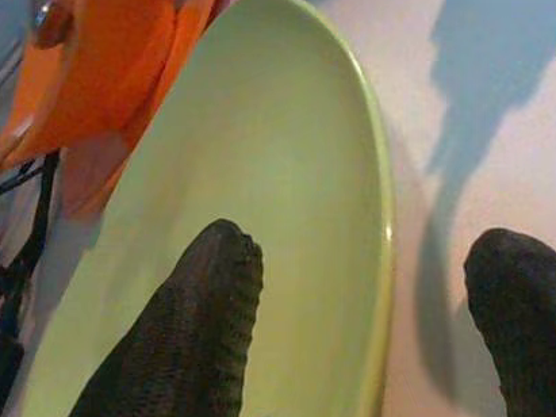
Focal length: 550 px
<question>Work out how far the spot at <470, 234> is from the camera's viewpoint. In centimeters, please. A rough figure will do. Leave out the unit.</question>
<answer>12</answer>
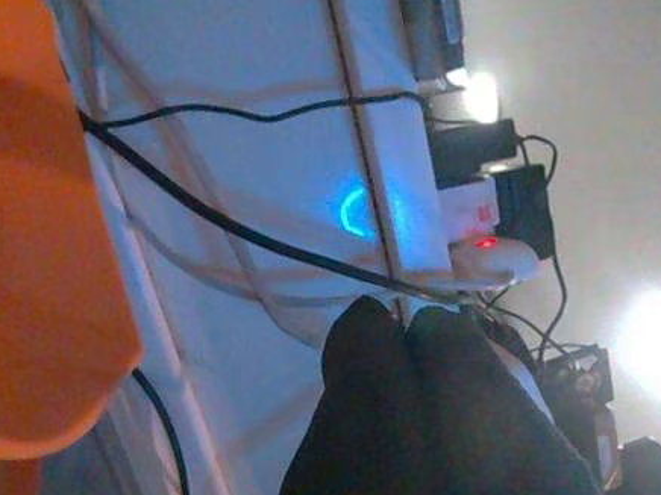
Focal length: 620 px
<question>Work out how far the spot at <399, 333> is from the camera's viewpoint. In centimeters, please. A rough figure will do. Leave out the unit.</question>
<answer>9</answer>
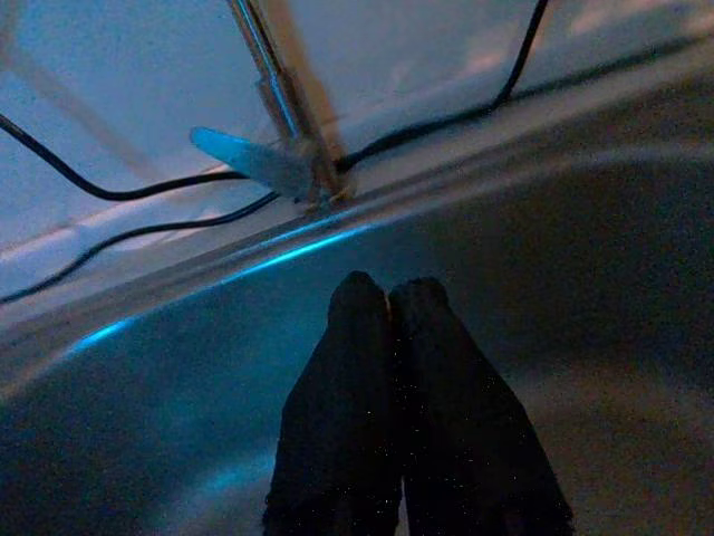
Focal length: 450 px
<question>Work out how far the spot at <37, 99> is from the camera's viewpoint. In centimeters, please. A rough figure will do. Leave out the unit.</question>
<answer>30</answer>
